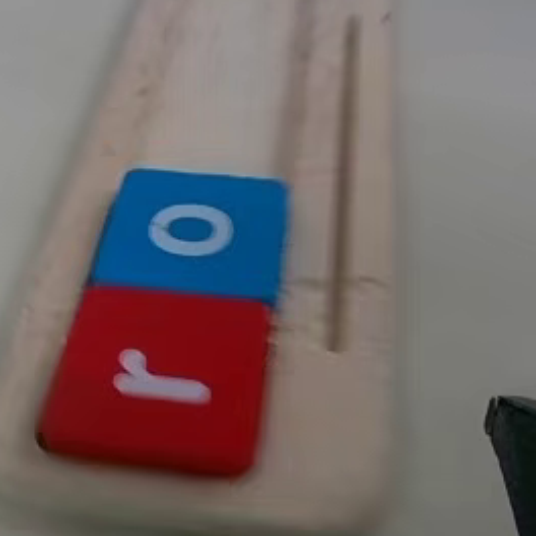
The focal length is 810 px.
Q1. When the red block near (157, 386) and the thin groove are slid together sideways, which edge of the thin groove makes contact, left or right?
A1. left

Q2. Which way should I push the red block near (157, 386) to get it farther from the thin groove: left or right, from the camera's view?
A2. left

